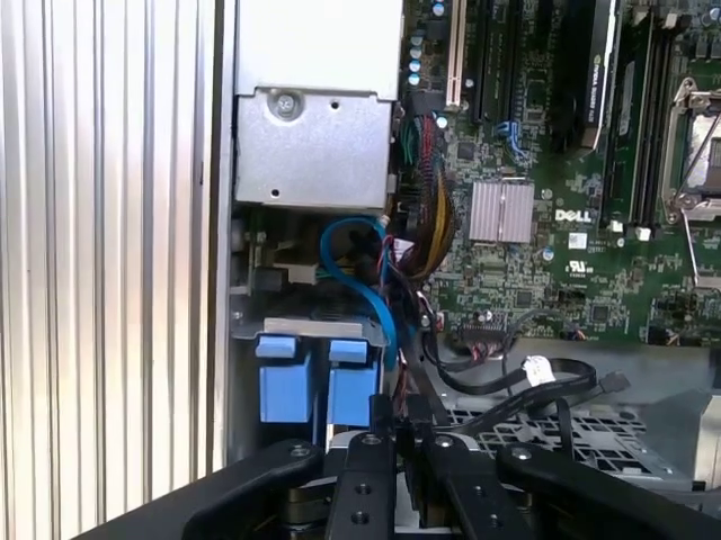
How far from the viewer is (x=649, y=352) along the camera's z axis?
1.123 feet

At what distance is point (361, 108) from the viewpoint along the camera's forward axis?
7.06 inches

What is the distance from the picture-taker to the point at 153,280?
0.36 meters

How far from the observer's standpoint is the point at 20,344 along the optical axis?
36.9 centimetres

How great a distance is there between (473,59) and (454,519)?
0.31m

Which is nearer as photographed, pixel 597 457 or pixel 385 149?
pixel 385 149

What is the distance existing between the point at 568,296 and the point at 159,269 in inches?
12.52

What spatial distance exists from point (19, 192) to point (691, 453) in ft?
1.66

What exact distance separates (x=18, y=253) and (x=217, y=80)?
29.4 centimetres

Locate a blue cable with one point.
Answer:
(365, 290)

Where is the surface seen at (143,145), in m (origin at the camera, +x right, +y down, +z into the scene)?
(-0.171, -0.102, 0.348)

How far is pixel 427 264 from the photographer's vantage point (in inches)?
10.37

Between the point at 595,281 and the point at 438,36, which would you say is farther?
the point at 595,281

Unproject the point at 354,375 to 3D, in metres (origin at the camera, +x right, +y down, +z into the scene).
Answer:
(-0.003, 0.045, 0.200)

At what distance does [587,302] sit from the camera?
33.0 cm

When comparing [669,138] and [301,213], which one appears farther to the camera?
[669,138]

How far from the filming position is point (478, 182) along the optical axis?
12.43 inches

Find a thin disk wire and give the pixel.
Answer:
(402,380)

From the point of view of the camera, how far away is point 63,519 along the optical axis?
38.3cm
